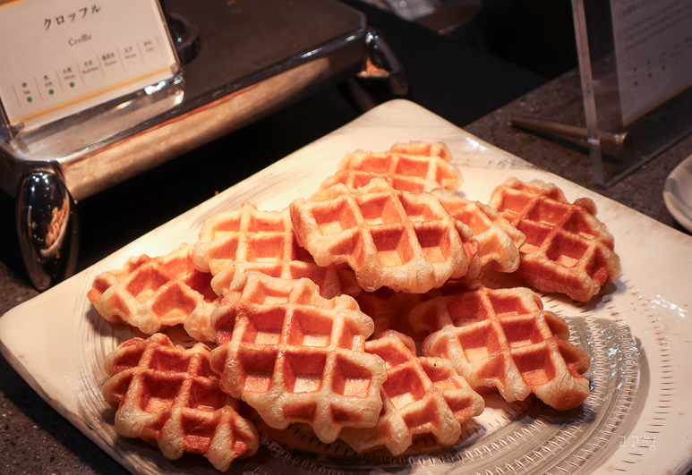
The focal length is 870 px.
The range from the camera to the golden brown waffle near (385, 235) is 430 millimetres.
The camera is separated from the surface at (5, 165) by 493 millimetres.
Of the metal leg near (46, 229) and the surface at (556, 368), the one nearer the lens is the surface at (556, 368).
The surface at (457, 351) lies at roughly 431 millimetres from the camera.
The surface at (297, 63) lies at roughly 564 millimetres from the camera.
